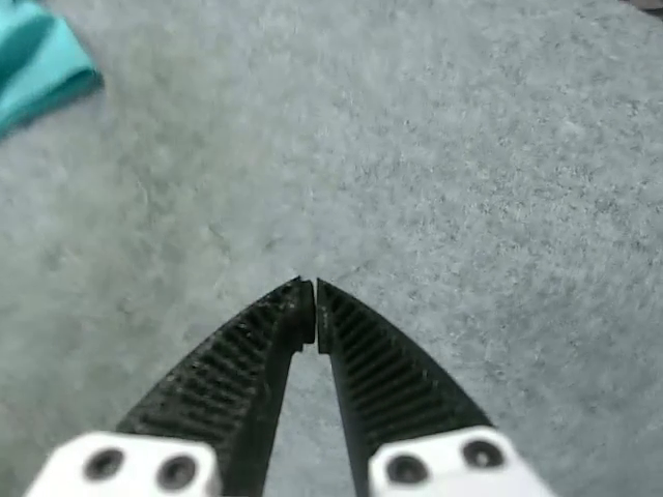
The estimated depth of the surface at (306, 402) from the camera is 27.3 centimeters.
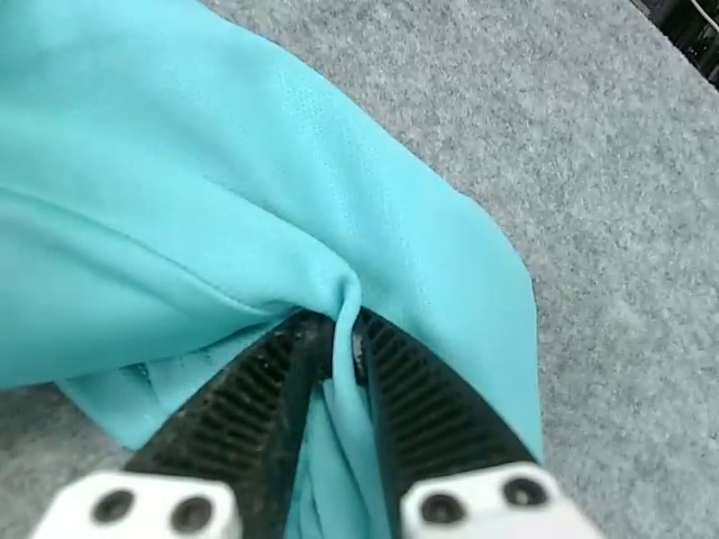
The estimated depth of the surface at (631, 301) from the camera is 19.1 centimeters.
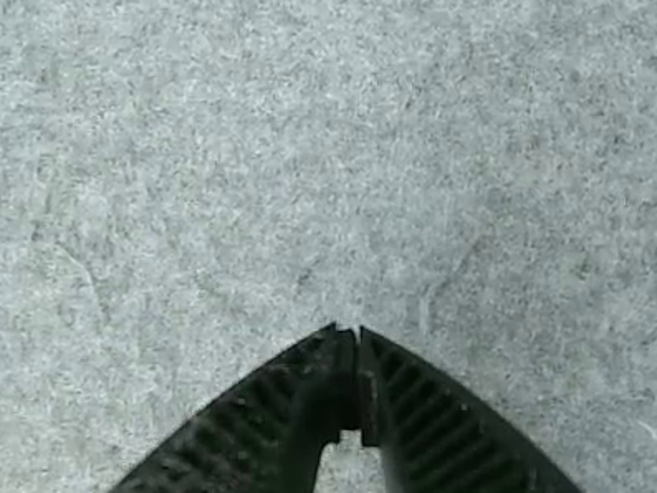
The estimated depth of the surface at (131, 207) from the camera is 28.3 centimeters.
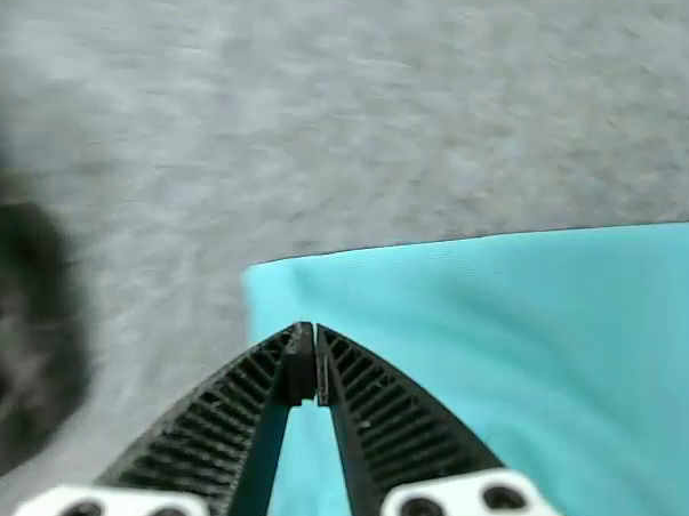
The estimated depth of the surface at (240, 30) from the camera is 23.4 centimeters.
